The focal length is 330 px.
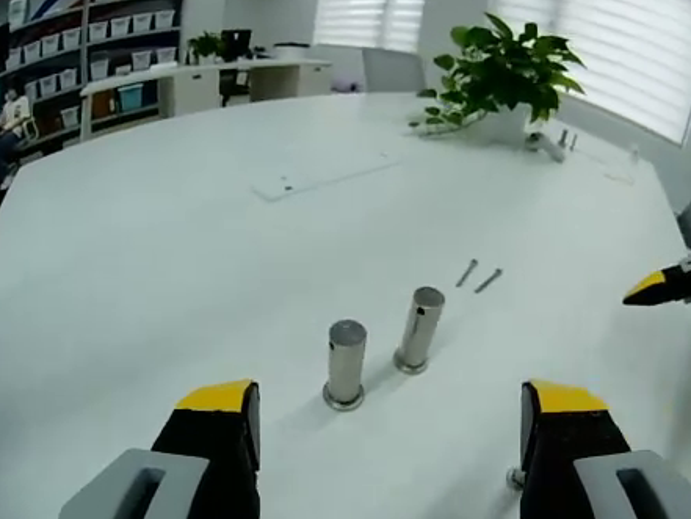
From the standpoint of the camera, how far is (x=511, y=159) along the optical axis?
2.224ft

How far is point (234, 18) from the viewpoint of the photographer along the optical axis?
13.185ft

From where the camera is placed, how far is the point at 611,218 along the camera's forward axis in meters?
0.479

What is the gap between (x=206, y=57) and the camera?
2.484m

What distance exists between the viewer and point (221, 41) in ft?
8.176

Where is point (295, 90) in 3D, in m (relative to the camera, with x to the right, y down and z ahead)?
(-0.510, -1.582, 2.832)

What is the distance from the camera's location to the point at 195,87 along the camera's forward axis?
86.41 inches

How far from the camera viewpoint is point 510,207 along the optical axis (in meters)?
0.458

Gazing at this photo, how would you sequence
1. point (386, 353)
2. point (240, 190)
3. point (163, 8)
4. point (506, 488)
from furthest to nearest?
point (163, 8) → point (240, 190) → point (386, 353) → point (506, 488)

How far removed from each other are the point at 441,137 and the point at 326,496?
2.520 feet

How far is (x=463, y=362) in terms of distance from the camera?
23.0cm

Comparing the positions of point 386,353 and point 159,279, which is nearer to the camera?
point 386,353

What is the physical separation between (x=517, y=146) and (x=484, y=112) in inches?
6.39

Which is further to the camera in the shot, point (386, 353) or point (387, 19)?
point (387, 19)

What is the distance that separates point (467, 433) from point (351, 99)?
1.103 metres

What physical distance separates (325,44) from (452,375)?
412.0 cm

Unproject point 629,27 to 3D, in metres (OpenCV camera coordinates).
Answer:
(1.873, -1.573, 1.187)

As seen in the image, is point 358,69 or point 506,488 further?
point 358,69

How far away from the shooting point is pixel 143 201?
0.391 metres

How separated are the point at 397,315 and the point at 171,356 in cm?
18.2

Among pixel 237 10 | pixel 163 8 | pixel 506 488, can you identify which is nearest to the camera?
pixel 506 488

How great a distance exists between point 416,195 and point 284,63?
286.4 centimetres

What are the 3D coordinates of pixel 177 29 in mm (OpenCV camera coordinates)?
(-2491, -3141, 3404)
